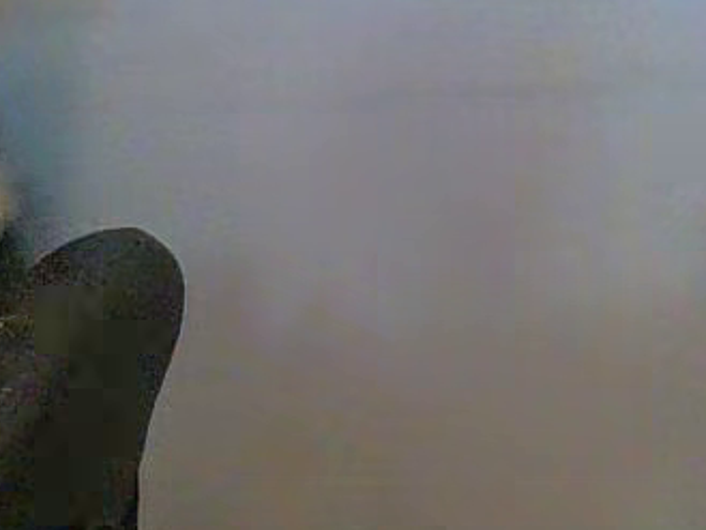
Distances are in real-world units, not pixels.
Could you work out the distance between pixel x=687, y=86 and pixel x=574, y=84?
0.06m

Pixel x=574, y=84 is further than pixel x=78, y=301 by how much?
0.40m

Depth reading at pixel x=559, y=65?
0.47m

